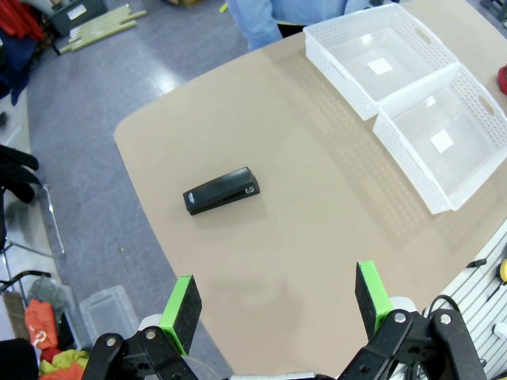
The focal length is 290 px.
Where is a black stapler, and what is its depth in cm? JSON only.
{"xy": [238, 185], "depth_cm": 42.6}
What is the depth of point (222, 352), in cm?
39.7
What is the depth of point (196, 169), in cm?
49.1
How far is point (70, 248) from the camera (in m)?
1.381
